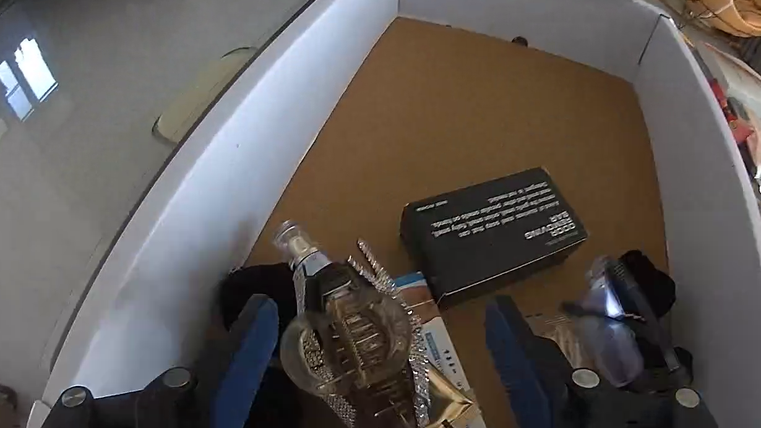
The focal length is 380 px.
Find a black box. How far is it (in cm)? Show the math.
Location: (492, 240)
Edge pixels: (474, 184), (511, 282)
Apparent span = √((511 - 474)² + (282 - 184)²) = 105 px
Real span ≈ 6.3 cm
Distance = focal length × real span / apparent span = 380 × 6.3 / 105 = 22.8 cm
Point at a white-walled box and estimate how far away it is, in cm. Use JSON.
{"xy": [690, 122], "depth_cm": 23.1}
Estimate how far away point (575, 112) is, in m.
0.32
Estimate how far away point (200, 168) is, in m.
0.17
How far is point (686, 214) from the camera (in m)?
0.23
